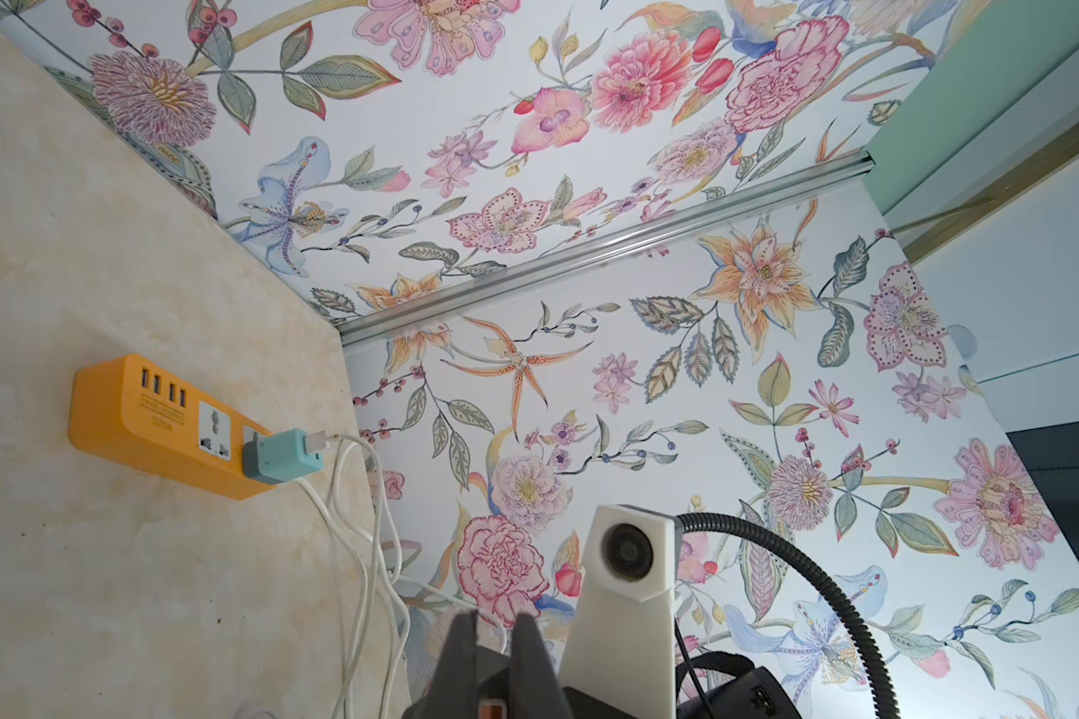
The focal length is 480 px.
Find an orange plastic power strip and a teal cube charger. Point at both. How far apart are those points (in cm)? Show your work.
Orange plastic power strip: at (151, 419), depth ≈ 28.3 cm
Teal cube charger: at (284, 457), depth ≈ 35.8 cm
Offset across the image ≈ 5.7 cm
Depth offset = 35.8 - 28.3 = 7.5 cm
Distance = √(offset across the image² + depth offset²) = √(5.7² + 7.5²) = 9.4 cm
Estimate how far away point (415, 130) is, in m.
0.51
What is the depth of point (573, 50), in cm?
47.3
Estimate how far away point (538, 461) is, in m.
0.79
